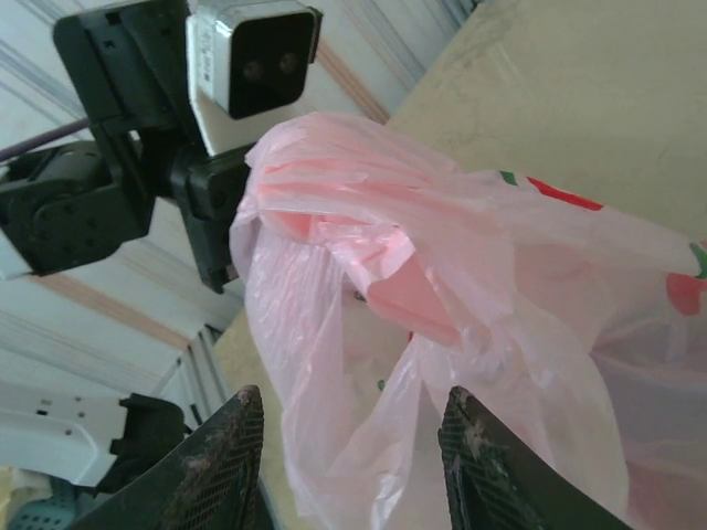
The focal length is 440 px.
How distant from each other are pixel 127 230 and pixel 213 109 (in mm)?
112

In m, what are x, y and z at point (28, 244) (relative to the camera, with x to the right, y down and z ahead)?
(-0.186, -0.010, 0.248)

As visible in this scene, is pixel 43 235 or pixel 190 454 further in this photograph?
pixel 43 235

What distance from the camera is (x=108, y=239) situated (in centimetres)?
25.9

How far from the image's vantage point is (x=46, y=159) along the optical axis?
263 millimetres

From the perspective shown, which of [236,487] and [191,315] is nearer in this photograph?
[236,487]

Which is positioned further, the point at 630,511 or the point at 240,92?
the point at 630,511

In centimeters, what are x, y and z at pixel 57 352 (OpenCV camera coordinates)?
(-45.3, 14.0, 66.7)

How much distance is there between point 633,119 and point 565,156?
0.062 m

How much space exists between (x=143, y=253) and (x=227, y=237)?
0.542m

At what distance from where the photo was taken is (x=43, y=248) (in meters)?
0.252

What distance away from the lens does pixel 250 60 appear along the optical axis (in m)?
0.164

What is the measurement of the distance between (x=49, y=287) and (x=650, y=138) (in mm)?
757

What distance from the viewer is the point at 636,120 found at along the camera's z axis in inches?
15.12

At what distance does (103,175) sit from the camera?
0.256m

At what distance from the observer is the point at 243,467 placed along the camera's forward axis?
0.085 m

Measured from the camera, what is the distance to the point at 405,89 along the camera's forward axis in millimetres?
778

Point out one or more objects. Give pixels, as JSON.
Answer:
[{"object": "bag", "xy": [442, 253]}]
